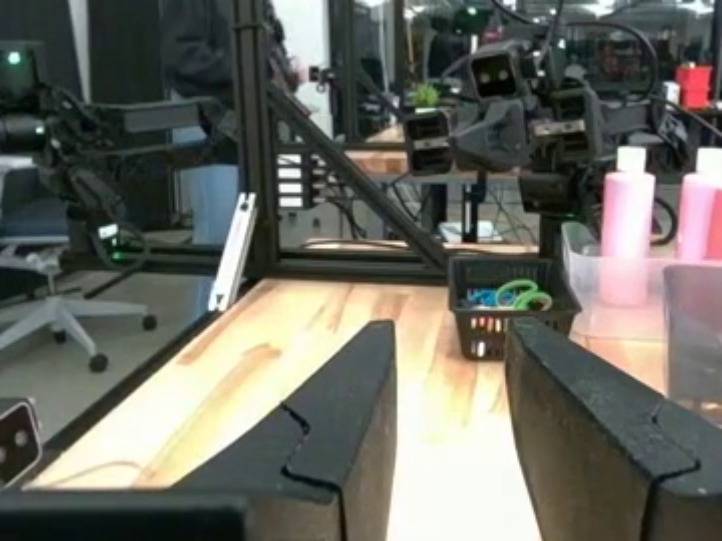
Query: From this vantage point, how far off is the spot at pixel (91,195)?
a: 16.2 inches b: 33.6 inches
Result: b
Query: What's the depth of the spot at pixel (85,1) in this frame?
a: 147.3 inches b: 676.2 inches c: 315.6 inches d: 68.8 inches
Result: a
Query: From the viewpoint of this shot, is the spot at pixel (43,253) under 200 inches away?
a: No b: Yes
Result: b
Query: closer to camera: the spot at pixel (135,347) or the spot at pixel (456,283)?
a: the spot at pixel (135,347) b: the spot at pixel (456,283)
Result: b
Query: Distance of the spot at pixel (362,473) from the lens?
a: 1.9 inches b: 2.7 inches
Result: b
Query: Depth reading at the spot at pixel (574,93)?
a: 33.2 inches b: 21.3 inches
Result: b
